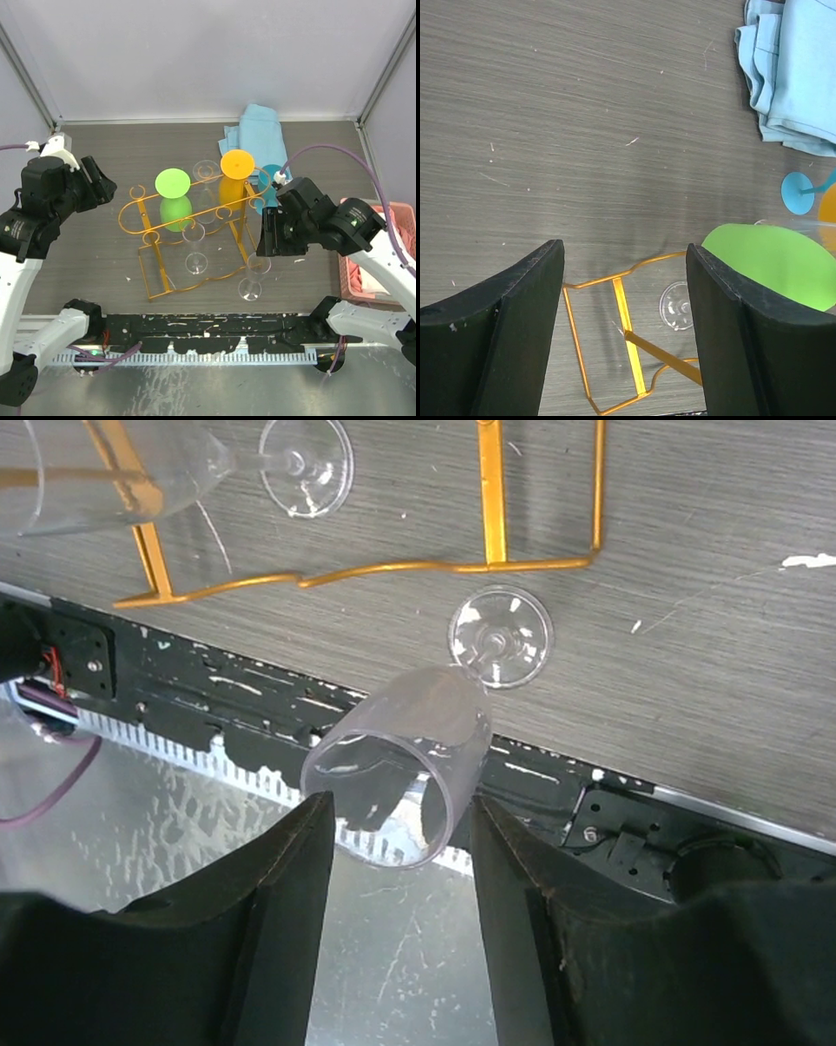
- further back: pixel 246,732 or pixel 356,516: pixel 246,732
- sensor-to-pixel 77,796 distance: 57.2 centimetres
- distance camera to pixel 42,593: 46.9 centimetres
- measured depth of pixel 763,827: 34.6 centimetres
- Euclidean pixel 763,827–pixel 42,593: 60.1 centimetres
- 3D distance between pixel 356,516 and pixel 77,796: 45.1 centimetres
